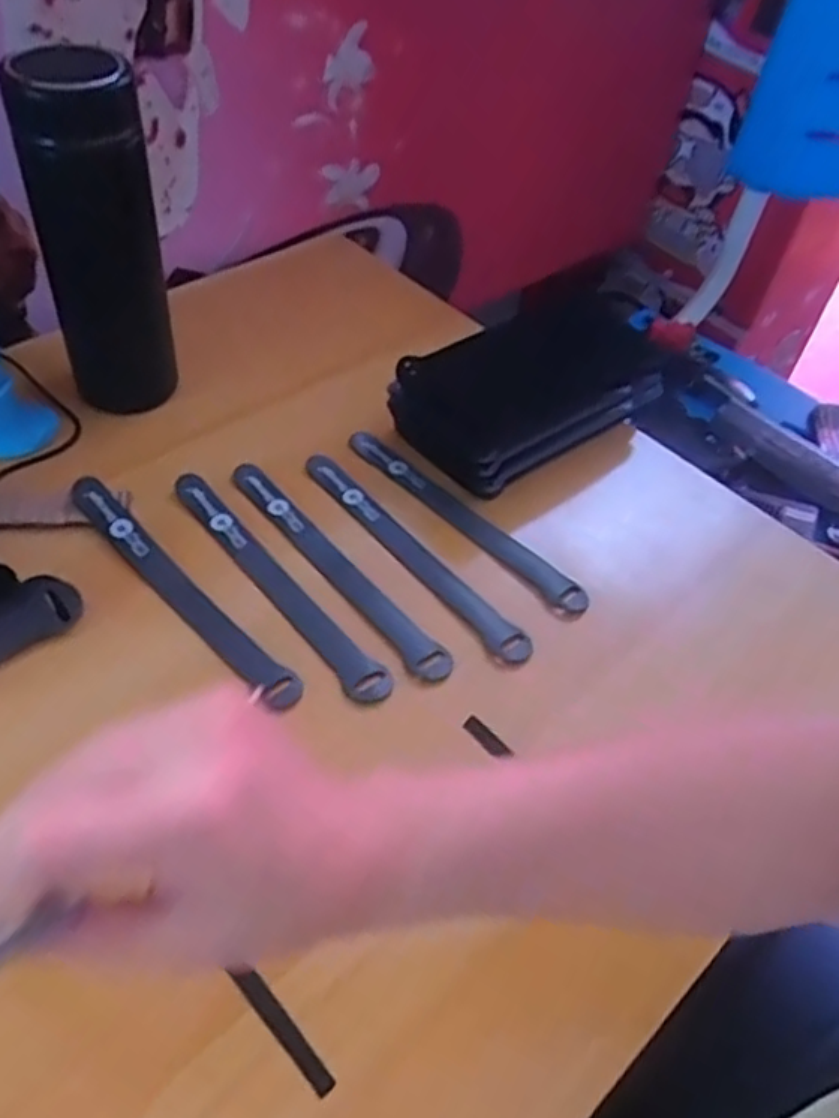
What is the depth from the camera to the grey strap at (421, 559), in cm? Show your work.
Edges: (315, 456), (526, 662)
Actual span parallel to the image plane ≈ 17.9 cm
Span in the image = √((526 - 315)² + (662 - 456)²) = 295 px
Focal length ≈ 860 px
Depth = focal length × actual span / span in the image = 860 × 17.9 / 295 = 52.2 cm
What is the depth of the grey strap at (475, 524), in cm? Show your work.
Edges: (350, 440), (585, 611)
Actual span parallel to the image plane ≈ 18.4 cm
Span in the image = √((585 - 350)² + (611 - 440)²) = 291 px
Depth = focal length × actual span / span in the image = 860 × 18.4 / 291 = 54.4 cm
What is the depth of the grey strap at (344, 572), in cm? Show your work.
Edges: (235, 468), (447, 679)
Actual span parallel to the image plane ≈ 17.7 cm
Span in the image = √((447 - 235)² + (679 - 468)²) = 299 px
Depth = focal length × actual span / span in the image = 860 × 17.7 / 299 = 50.9 cm
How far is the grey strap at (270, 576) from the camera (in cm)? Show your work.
Edges: (176, 481), (384, 700)
Actual span parallel to the image plane ≈ 17.4 cm
Span in the image = √((384 - 176)² + (700 - 481)²) = 302 px
Depth = focal length × actual span / span in the image = 860 × 17.4 / 302 = 49.5 cm
